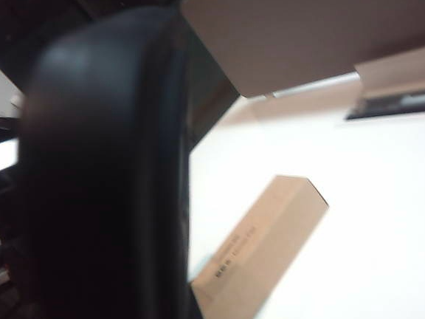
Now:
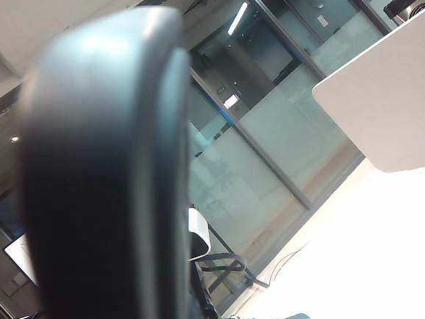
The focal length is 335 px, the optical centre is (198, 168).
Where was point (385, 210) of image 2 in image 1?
[246, 134]
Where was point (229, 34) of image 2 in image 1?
out of view
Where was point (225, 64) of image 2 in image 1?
out of view
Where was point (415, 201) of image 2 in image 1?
[269, 124]
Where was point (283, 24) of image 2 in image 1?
out of view
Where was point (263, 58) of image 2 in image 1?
out of view
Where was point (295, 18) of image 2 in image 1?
out of view
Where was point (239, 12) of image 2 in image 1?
out of view
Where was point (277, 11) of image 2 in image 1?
out of view
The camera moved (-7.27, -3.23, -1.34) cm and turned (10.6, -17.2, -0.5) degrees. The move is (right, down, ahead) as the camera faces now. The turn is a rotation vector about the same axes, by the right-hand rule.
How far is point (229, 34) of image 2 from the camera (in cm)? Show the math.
In image 1: out of view, so can't triangulate
Estimated depth ≈ 298.7 cm
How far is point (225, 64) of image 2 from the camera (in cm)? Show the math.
In image 1: out of view, so can't triangulate
Estimated depth ≈ 295.4 cm
